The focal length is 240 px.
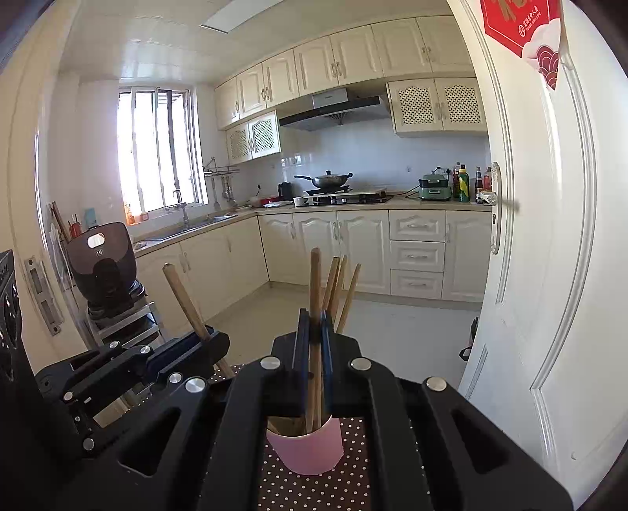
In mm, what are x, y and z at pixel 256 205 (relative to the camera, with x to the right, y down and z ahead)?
(-586, -530, 2451)

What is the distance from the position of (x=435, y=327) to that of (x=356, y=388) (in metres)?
1.510

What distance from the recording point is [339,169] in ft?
6.731

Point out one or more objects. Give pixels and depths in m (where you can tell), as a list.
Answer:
- pink cup (307, 447): 0.159 m
- upright chopstick (315, 283)

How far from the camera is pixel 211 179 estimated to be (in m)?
2.185

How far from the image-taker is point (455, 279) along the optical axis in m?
1.418

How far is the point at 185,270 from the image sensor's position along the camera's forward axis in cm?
146.0

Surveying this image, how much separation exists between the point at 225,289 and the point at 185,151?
1.416 metres

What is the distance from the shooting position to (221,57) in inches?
57.53

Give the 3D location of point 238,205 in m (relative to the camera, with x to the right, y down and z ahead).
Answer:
(-0.808, -0.551, 2.490)

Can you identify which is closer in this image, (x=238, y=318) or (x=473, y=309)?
(x=473, y=309)

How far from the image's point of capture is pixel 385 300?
5.671ft

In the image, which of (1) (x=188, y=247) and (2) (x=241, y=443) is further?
(1) (x=188, y=247)

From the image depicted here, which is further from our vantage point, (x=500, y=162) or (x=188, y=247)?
(x=188, y=247)

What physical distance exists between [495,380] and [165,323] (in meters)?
1.667

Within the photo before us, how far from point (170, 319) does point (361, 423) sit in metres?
1.491

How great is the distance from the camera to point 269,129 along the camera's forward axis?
1.992 meters

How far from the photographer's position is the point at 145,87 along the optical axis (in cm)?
140.7
